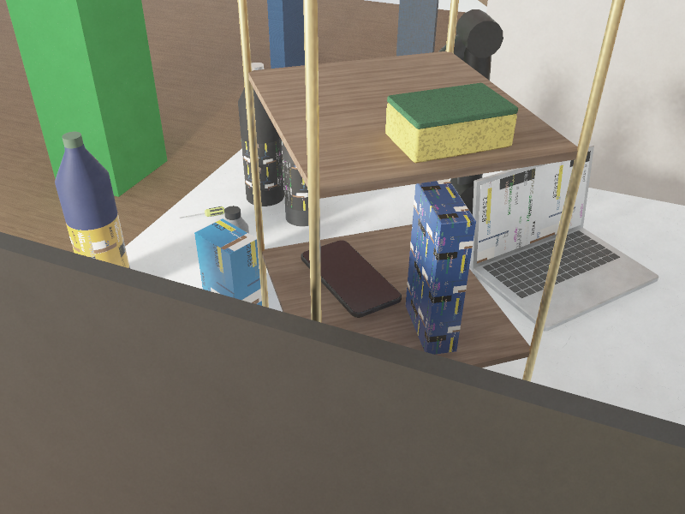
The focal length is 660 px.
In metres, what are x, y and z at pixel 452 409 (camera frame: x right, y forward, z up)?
(0.080, 0.480, -0.111)

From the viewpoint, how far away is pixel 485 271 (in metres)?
1.291

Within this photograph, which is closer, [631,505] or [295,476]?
[631,505]

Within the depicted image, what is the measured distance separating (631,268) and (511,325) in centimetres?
63.4

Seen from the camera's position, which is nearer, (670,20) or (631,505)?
(631,505)

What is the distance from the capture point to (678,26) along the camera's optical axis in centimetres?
207.2

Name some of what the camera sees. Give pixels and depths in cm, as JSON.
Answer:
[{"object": "phone", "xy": [354, 279], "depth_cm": 84.5}, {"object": "box", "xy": [438, 265], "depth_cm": 67.2}, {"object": "bottle", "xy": [89, 204], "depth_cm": 111.1}, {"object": "screwdriver", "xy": [210, 212], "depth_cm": 145.4}]

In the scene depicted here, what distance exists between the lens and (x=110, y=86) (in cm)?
268.9

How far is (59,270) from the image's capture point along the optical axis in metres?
0.573

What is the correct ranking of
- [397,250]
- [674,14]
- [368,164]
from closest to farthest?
[368,164] → [397,250] → [674,14]

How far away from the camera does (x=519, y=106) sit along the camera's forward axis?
68.8 centimetres

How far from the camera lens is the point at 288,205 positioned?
4.650 ft

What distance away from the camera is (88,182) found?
3.596 ft

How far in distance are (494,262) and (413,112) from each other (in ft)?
2.575

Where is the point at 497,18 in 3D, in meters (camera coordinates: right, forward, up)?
(0.528, 2.267, 0.815)

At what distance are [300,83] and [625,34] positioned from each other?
1782 millimetres

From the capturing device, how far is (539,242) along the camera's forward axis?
1368 mm

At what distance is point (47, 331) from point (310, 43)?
0.381 metres
